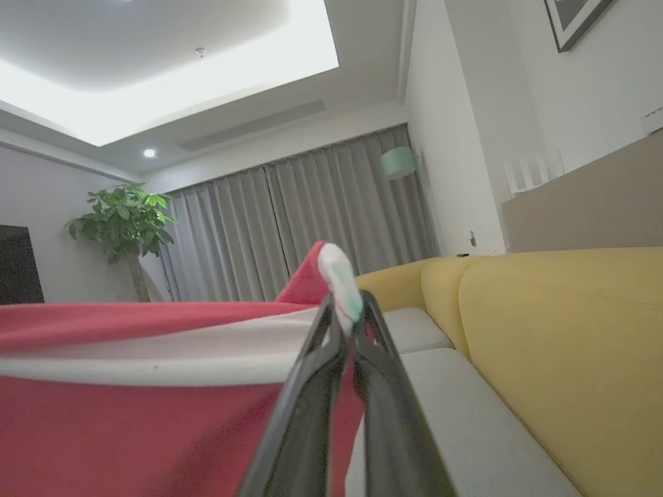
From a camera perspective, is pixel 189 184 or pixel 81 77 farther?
pixel 189 184

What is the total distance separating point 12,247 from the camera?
7.445 ft

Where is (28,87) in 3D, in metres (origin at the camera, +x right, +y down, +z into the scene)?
(-2.048, -1.092, 2.392)

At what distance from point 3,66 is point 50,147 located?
76.1cm

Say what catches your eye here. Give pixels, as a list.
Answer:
- white band (110, 359)
- red cloth (76, 414)

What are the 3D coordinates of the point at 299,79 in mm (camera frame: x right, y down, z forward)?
(-254, -1354, 2858)

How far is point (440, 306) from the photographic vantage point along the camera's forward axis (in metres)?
1.707

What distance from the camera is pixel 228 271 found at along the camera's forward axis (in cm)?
370.9

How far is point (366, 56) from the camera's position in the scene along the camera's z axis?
276.2 cm

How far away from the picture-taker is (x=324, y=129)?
356.6 centimetres

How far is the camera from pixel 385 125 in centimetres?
348.3

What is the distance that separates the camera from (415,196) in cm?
347.6

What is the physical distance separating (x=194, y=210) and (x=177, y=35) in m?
1.859

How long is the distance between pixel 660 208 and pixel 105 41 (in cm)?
281.5

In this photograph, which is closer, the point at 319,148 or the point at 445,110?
the point at 445,110

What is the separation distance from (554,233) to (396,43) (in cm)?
219.0

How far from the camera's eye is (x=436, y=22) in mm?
1824

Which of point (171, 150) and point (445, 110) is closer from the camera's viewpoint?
point (445, 110)
